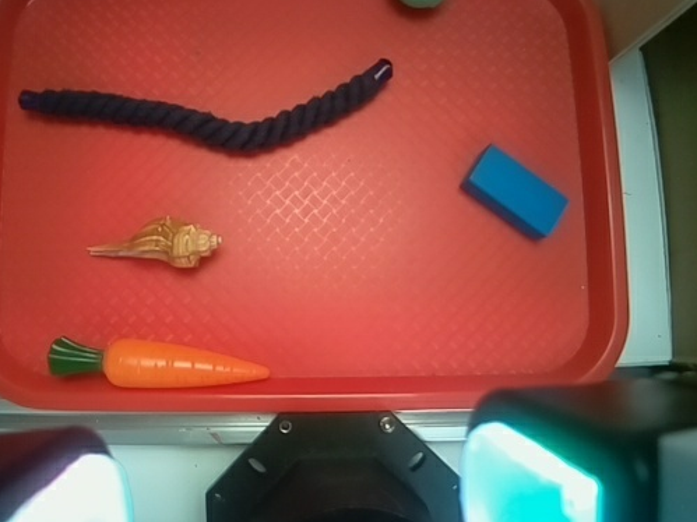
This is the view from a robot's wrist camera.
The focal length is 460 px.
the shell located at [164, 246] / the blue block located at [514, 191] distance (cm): 21.3
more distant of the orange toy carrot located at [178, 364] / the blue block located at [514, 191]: blue block
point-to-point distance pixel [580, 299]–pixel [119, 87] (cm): 32.8
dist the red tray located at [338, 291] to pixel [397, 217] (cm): 6.0
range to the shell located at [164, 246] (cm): 25.0
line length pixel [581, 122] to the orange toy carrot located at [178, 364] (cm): 30.2
